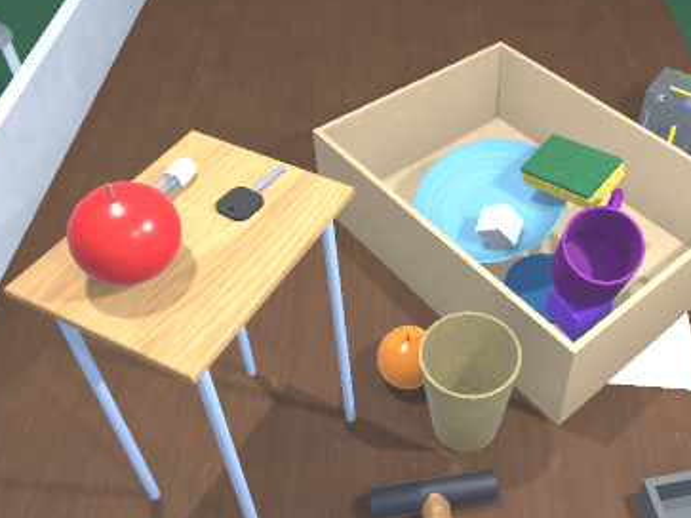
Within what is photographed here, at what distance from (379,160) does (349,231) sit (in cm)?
10.5

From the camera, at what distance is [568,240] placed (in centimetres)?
78.1

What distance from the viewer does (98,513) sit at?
2.389ft

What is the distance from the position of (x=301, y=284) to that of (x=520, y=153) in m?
0.30

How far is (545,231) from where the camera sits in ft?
2.68

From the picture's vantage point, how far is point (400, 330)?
0.76 meters

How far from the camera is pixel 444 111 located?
0.98 m

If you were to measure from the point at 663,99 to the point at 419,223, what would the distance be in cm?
43.2

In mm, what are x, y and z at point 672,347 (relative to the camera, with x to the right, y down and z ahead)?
(348, 95, 780)

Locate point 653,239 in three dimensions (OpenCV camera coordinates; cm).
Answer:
(37.3, -2.3, 87.9)

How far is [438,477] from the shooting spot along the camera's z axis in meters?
0.69

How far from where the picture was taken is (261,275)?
1.642 ft

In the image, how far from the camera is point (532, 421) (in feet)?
2.43

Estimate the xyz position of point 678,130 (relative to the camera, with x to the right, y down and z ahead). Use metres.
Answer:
(0.451, -0.173, 0.968)

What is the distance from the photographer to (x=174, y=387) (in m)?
0.81
